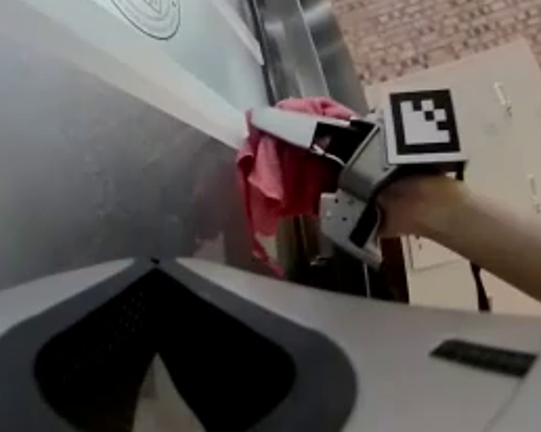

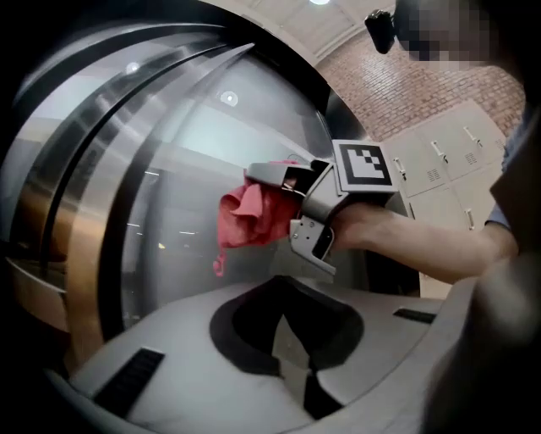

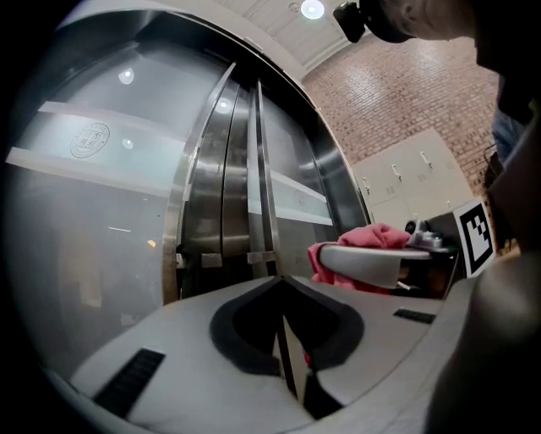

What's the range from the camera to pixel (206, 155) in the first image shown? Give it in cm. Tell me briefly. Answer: Roughly 28.0 cm from the viewpoint.
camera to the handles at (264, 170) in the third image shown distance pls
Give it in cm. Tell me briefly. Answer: I'd estimate 41.6 cm.
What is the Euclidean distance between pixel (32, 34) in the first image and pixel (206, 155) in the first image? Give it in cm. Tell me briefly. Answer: Close to 19.3 cm.
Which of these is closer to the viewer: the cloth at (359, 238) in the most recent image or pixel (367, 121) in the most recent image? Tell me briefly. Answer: The cloth at (359, 238) in the most recent image is the nearer one.
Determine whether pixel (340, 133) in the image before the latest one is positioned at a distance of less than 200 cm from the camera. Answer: Yes
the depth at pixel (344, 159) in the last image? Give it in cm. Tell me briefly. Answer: Somewhere near 101.0 cm.
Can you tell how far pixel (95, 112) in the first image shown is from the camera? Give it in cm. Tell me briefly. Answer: Close to 13.7 cm.
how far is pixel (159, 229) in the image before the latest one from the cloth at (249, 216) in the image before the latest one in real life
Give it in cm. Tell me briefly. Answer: Around 11.1 cm, point to point.
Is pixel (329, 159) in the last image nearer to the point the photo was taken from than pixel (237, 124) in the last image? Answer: No
